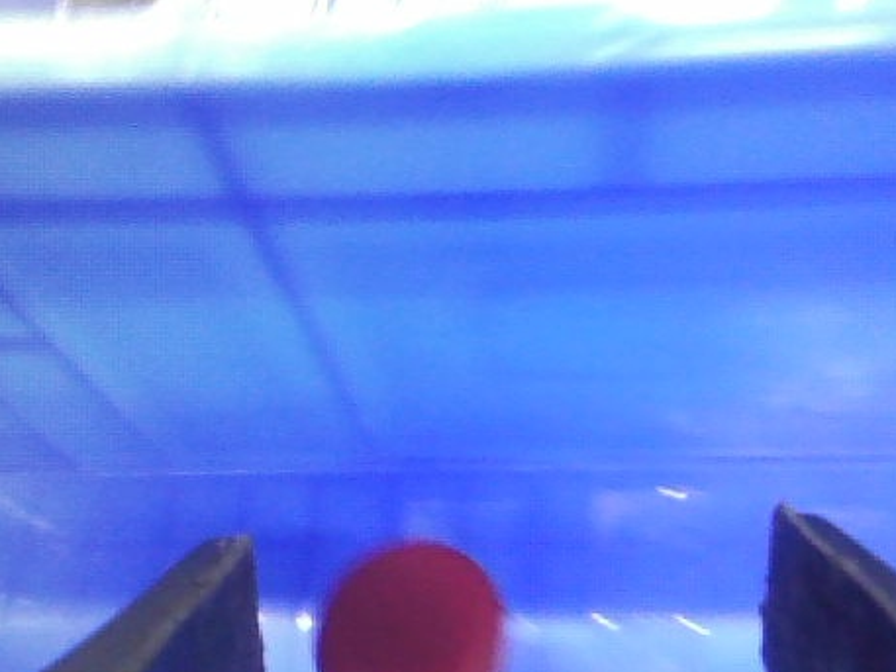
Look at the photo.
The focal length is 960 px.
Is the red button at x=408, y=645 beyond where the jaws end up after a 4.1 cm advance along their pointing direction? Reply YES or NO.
YES.
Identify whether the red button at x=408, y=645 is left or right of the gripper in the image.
Left.
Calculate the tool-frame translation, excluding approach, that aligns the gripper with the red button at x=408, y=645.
Left 1.9 cm and down 5.3 cm.
